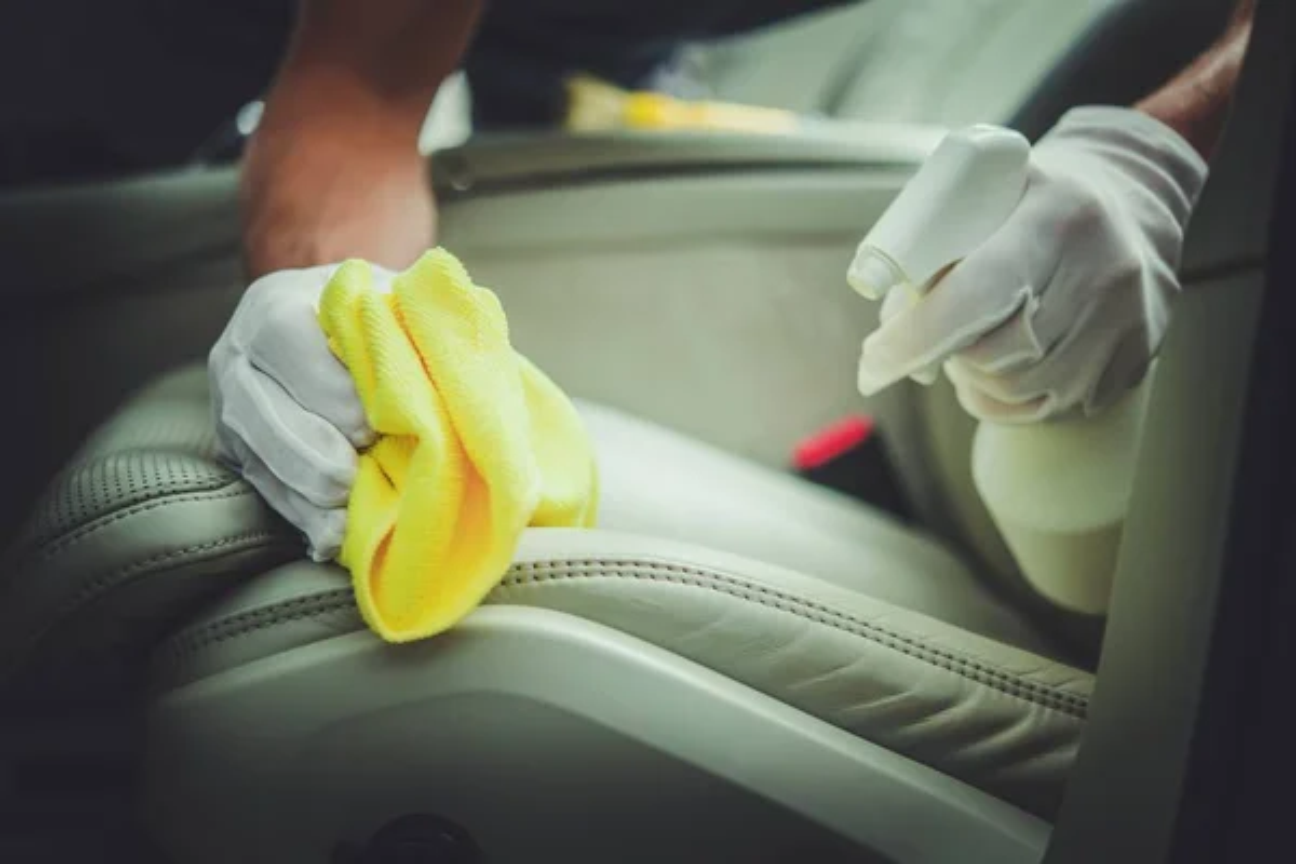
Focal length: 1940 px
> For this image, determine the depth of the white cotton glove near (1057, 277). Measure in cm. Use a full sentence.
The camera is separated from the white cotton glove near (1057, 277) by 91.2 cm.
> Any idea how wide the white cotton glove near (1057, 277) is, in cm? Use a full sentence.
The width of the white cotton glove near (1057, 277) is 9.5 cm.
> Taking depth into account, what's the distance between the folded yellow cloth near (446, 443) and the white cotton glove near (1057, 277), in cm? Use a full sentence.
From the folded yellow cloth near (446, 443) to the white cotton glove near (1057, 277) it is 30.4 cm.
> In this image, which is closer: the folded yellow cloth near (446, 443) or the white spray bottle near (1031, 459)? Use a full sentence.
Comparing how far the folded yellow cloth near (446, 443) and the white spray bottle near (1031, 459) are from the camera, the nearer is the folded yellow cloth.
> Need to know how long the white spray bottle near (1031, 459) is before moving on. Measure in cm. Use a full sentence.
The estimated length of the white spray bottle near (1031, 459) is 24.1 cm.
